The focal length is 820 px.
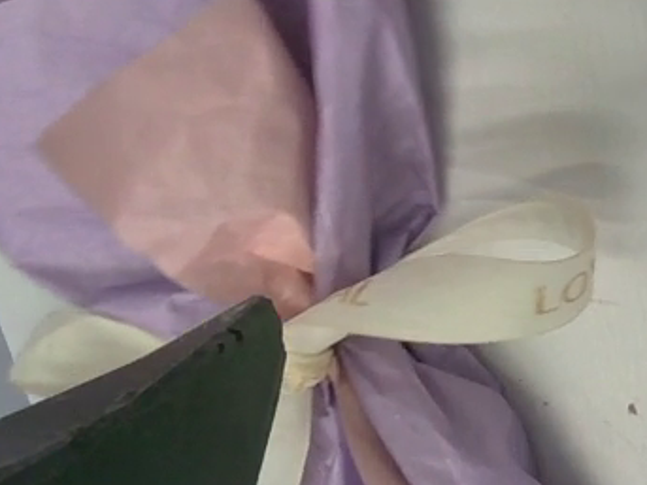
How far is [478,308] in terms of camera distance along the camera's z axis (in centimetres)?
20.6

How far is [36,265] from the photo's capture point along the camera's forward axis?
285mm

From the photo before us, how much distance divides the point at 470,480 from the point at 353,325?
0.200 ft

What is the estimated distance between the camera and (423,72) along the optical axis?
0.25 m

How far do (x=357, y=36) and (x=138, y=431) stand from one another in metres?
0.16

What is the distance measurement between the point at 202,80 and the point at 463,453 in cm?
13.2

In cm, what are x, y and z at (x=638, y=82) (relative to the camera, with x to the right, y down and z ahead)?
(8.1, -4.2, 19.7)

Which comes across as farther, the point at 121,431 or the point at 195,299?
the point at 195,299

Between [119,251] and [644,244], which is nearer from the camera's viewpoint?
[644,244]

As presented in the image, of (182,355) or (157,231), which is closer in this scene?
(182,355)

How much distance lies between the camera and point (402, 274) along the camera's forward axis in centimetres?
22.0

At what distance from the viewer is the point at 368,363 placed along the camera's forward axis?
26.3 centimetres

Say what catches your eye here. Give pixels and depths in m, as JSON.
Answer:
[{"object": "paper", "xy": [346, 138], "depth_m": 0.238}]

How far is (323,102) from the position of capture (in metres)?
0.23

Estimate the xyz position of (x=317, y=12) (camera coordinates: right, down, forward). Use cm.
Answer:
(-0.2, -6.4, 22.6)

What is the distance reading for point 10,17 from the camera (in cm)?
24.9

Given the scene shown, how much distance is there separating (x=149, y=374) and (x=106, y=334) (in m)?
0.18

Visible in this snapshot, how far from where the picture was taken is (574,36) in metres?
0.21
